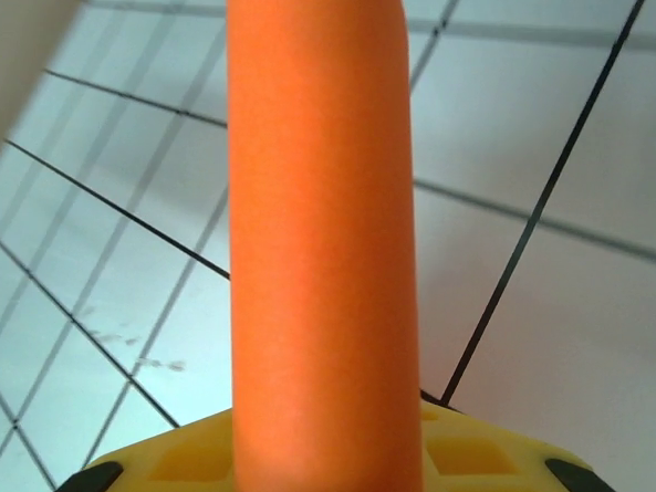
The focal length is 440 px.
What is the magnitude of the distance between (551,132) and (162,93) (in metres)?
0.333

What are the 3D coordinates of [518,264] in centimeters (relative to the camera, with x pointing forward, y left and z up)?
(21.0, -9.1, -0.9)

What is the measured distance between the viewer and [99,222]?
1.276 feet

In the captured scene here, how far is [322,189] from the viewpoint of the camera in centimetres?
4.1

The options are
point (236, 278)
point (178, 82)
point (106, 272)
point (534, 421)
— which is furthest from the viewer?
point (178, 82)

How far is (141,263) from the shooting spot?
0.343 metres

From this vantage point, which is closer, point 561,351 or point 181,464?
point 181,464

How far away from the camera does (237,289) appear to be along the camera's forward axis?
4.4 centimetres

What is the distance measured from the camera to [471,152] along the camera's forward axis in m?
0.239

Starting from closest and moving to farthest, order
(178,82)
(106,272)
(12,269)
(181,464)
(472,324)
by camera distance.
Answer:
(181,464)
(472,324)
(106,272)
(178,82)
(12,269)

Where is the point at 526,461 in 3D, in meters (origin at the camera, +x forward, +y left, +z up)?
(0.063, -0.029, -0.031)

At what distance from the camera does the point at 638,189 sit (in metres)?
0.195

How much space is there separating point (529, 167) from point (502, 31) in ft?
0.293

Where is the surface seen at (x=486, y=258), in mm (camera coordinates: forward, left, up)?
(218, -78, -6)

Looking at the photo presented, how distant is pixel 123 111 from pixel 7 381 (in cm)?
27.4

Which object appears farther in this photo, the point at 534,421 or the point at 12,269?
the point at 12,269

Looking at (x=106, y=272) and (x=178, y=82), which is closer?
(x=106, y=272)

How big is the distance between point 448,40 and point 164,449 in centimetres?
27.5

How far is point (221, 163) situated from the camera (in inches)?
13.15

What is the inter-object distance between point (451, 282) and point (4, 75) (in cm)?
61.7

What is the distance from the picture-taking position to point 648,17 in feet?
0.712

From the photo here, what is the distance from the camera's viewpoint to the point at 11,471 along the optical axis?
0.342 meters

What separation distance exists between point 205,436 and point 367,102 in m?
0.059
